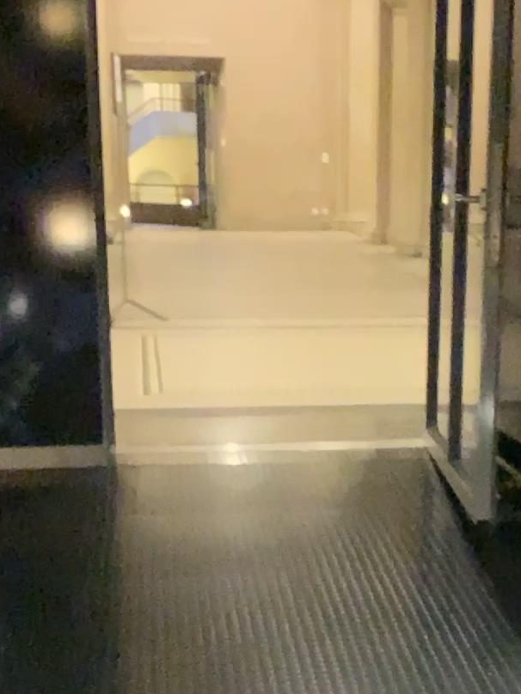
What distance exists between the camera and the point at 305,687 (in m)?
3.41

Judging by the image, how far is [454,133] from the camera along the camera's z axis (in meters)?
4.30

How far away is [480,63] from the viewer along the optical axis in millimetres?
4237

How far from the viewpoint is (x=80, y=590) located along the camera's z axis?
4128 mm

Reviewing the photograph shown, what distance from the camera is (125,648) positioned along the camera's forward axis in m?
3.68
